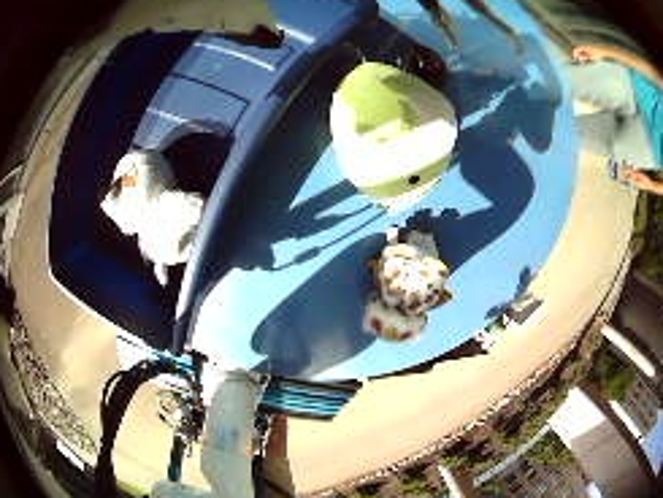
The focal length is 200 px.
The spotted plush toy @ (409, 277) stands 8.0 cm high.
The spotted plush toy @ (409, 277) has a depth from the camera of 23.0 cm.
